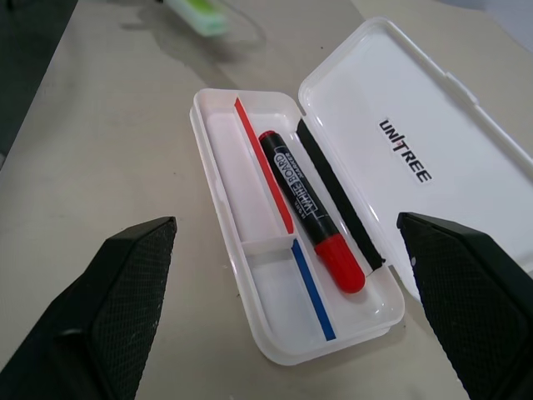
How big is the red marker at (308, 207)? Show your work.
Physical size: about 12.9 cm
Edges: (266, 132), (356, 292)
Size in pixels = sqrt((356 - 266)^2 + (292 - 132)^2) = 184 px
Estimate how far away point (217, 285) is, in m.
0.18
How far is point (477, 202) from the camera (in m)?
0.18
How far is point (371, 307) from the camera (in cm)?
19.5
